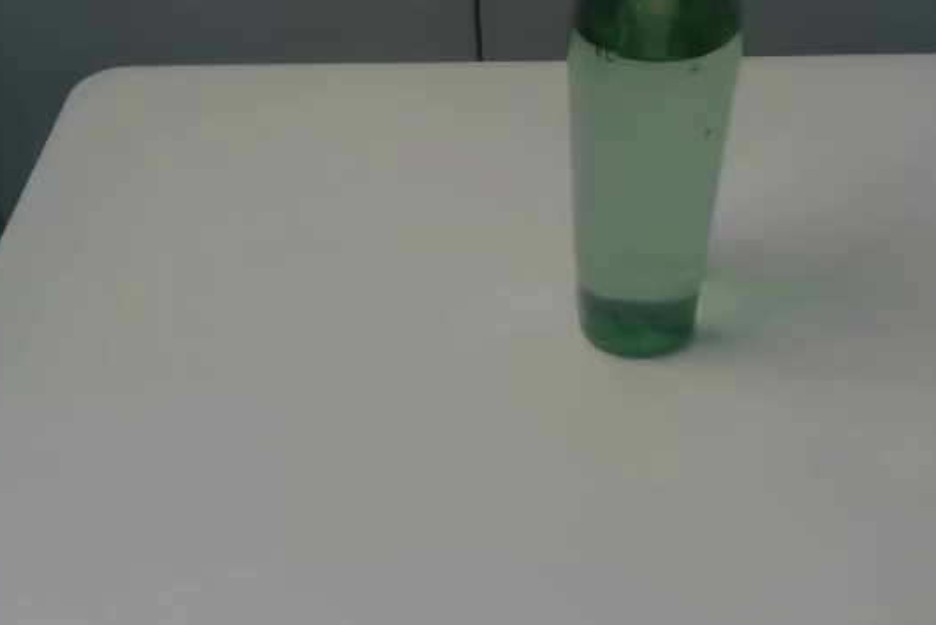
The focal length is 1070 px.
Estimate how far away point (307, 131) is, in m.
0.60
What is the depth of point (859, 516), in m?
0.42
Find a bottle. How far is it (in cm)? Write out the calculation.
Position in the image: (650, 185)
Edge pixels: (572, 179), (718, 179)
Span in the image = 718 − 572 = 146 px
True span ≈ 5.6 cm
Depth = focal length × true span / span in the image = 1070 × 5.6 / 146 = 41.0 cm
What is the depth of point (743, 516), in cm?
42.5
